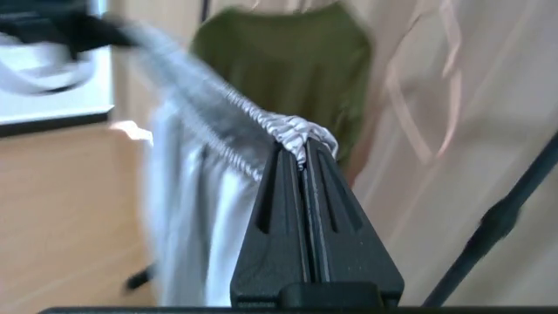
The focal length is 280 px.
Question: What's the range from the camera to the spot at pixel (79,212), in mm? A rough figure will do. Write numbers in words.
Answer: one thousand one hundred twenty-seven millimetres

Question: what depth is the spot at pixel (487,267) at
Report lengths in mm. A rough figure will do. Write numbers in words.
Answer: six hundred thirty-seven millimetres

Question: I need to know: is the spot at pixel (91,143) nearer the camera than the spot at pixel (535,17) is? Reply YES or NO.
Answer: NO

Question: From this vantage point, how far off is the spot at pixel (38,224), in mm? A rough figure will do. Write numbers in words.
Answer: one thousand fifty-three millimetres

Question: am i right that the spot at pixel (142,98) is further from camera than the spot at pixel (480,52)
Reply YES or NO.
Answer: YES

Question: how far is the spot at pixel (487,267) from the spot at pixel (38,224) in real life
Report lengths in mm. A rough figure will do. Write numbers in words.
Answer: one thousand four hundred thirty-eight millimetres

